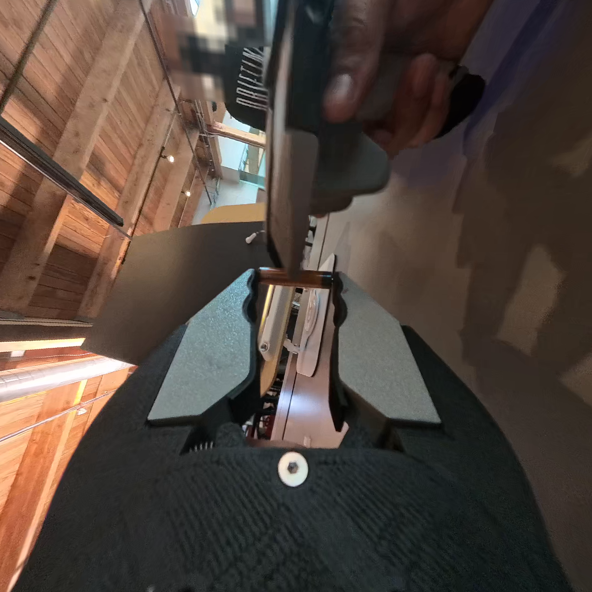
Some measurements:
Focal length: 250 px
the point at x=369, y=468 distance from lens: 5.0cm
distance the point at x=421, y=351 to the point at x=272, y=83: 16.3cm
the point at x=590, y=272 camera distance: 8.8cm
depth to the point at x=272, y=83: 14.2cm
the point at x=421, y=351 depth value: 8.2cm
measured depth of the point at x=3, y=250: 247.1cm
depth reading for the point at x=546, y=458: 8.7cm
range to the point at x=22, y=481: 328.7cm
